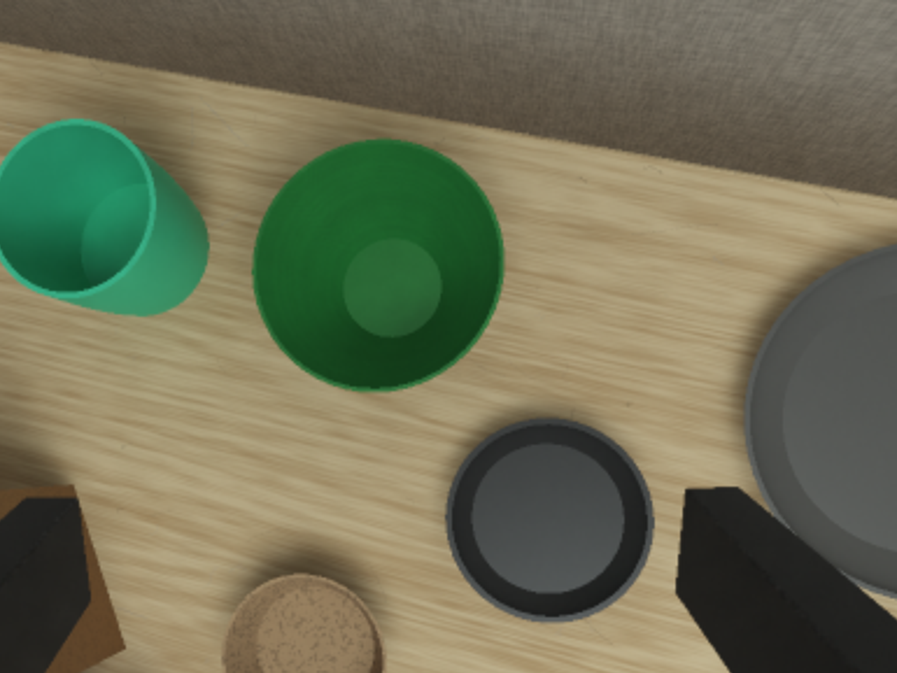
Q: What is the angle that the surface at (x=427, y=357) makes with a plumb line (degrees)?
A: 29
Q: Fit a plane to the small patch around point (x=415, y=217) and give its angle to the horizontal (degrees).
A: 60
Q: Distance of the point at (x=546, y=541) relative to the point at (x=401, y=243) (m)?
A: 0.17
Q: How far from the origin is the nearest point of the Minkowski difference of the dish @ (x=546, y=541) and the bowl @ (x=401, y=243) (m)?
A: 0.05
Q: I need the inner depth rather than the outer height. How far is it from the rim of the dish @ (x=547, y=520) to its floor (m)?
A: 0.01
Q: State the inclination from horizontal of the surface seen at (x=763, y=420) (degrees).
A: 37
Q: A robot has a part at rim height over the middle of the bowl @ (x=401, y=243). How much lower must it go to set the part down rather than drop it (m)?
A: 0.05
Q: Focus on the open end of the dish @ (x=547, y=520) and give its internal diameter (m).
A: 0.09
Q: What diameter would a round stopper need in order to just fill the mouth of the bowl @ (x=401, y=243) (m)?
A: 0.11
